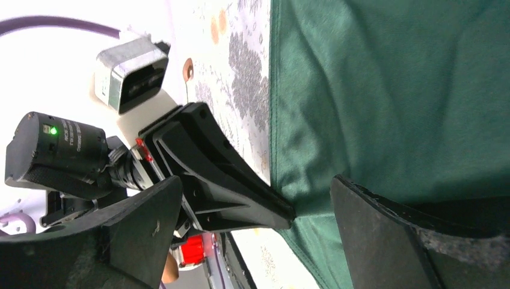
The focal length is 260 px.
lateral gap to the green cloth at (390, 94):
0.05 metres right
